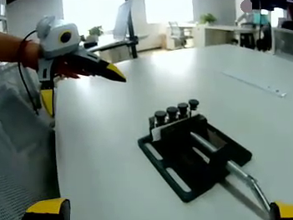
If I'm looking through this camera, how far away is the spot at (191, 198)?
20.0 cm.
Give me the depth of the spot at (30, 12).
338.3 cm.
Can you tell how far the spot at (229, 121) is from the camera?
33.8 cm.
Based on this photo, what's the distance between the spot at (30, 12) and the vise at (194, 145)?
518.0 cm.
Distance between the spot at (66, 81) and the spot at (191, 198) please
76.1 cm.
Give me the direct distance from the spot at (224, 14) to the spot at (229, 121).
626.4 cm.
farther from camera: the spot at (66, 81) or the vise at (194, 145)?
The spot at (66, 81).
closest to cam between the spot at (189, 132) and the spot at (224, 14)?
The spot at (189, 132).
